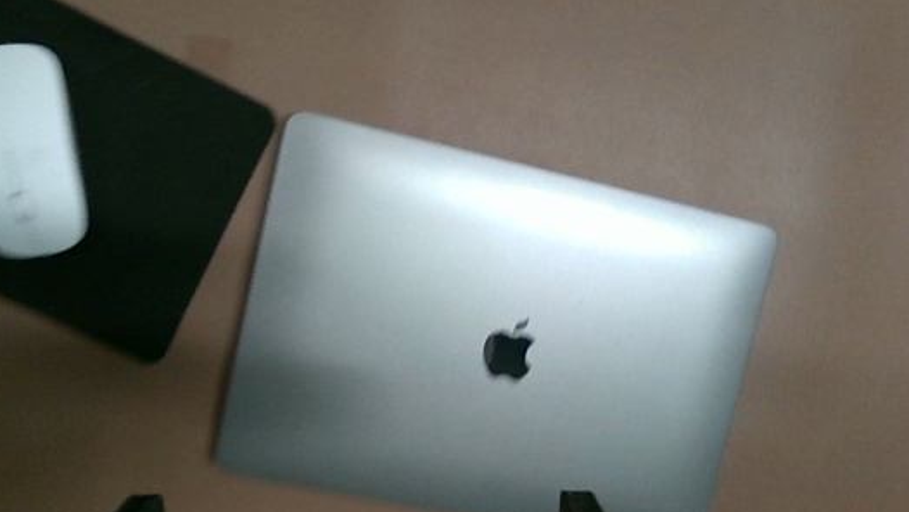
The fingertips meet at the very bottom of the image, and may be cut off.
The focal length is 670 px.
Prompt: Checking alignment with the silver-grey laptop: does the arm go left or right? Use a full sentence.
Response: Compared with the jaws, the silver-grey laptop is off to the right.

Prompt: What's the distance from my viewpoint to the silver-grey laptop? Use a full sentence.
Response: The silver-grey laptop sits 39.5 centimetres from the camera.

